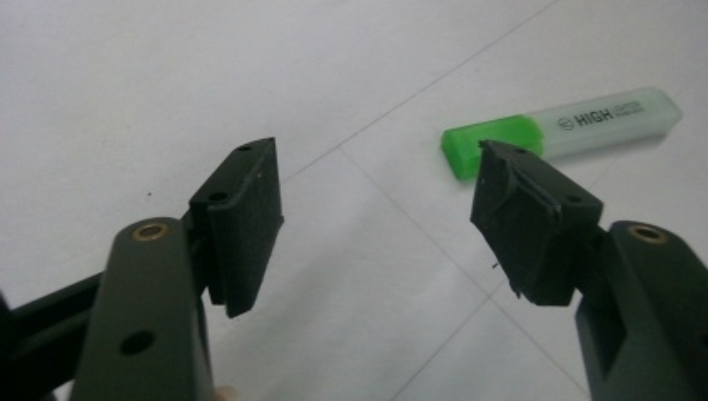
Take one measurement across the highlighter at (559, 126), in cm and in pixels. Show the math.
True span ≈ 2.4 cm
Endpoints: (555, 107), (566, 154)
Span in pixels = √((566 - 555)² + (154 - 107)²) = 48 px
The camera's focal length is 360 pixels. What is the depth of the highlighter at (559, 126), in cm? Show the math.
Depth = focal length × true span / span in pixels = 360 × 2.4 / 48 = 18.0 cm
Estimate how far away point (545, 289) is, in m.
0.084
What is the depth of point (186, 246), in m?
0.073
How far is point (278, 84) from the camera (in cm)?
18.8
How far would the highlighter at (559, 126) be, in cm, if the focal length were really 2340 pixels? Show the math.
Depth = focal length × true span / span in pixels = 2340 × 2.4 / 48 = 117.0 cm
